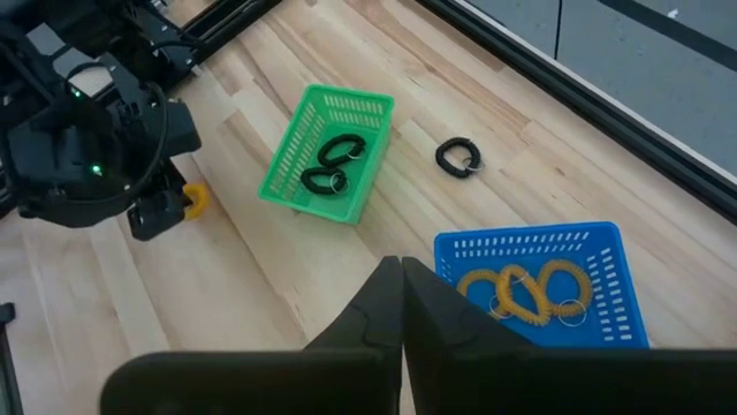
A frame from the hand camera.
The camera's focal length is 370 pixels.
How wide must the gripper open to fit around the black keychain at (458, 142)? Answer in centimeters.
4.4 cm
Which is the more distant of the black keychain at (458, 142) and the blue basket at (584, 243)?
The black keychain
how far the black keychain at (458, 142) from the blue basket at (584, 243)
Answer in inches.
6.7 in
